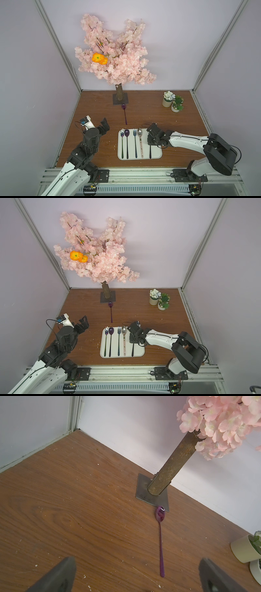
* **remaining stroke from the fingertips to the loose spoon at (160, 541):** 0.232 m
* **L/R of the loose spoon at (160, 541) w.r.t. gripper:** Right
